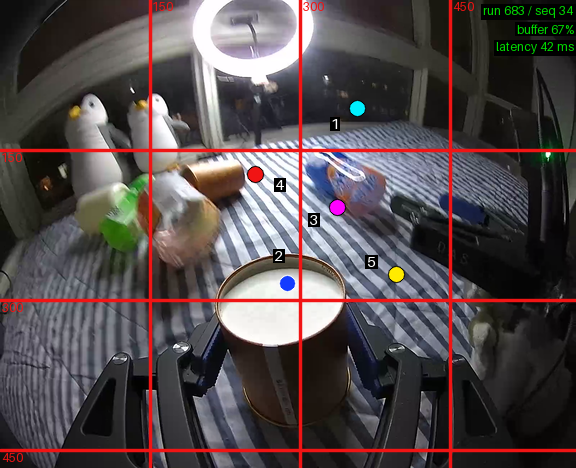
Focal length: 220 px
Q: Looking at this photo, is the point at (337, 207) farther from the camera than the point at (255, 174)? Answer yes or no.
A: No
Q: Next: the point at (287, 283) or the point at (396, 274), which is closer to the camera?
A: point at (287, 283)
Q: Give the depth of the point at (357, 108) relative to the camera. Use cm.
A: 70.2
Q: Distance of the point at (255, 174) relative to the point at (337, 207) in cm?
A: 18.1
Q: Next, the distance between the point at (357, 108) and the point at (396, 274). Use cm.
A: 75.6
